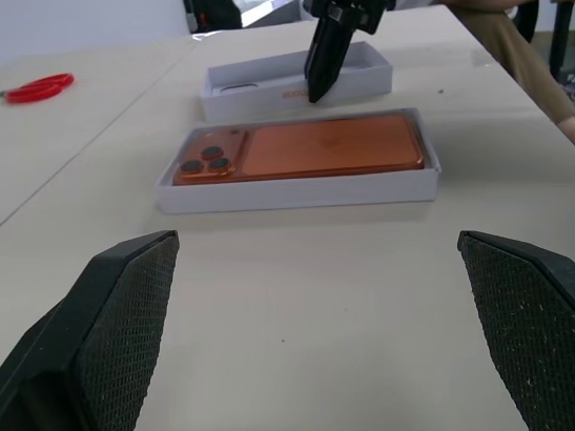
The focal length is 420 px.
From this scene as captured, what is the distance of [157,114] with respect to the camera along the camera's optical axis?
1.401 feet

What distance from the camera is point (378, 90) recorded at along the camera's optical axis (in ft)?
1.28

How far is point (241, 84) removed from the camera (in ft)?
1.51

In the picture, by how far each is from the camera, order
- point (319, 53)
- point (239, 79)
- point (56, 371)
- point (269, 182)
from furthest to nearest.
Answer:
point (239, 79)
point (319, 53)
point (269, 182)
point (56, 371)

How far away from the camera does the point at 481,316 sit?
3.64 inches

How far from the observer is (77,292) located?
0.219 ft

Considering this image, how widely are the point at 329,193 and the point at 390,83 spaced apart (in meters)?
0.19

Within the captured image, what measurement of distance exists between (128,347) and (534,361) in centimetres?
7.2

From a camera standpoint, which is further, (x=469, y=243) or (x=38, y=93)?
(x=38, y=93)

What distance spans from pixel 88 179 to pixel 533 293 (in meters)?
0.33

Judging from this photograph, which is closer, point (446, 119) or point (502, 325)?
point (502, 325)

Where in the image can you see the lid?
(366,61)

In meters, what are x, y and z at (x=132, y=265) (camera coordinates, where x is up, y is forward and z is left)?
(-0.009, 0.075, 0.028)

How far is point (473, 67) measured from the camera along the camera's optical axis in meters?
0.42

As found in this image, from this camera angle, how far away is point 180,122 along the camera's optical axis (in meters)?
0.40

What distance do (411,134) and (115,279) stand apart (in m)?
0.24

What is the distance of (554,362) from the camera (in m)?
0.07

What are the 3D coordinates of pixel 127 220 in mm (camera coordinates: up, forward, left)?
(-3, 275, 107)
